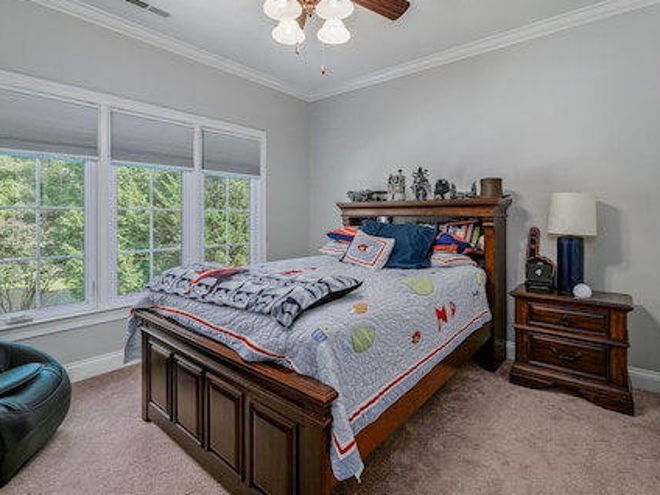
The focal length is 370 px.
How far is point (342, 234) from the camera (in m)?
3.510
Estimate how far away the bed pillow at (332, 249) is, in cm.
344.1
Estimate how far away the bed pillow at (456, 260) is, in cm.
285.9
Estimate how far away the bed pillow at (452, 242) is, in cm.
301.0
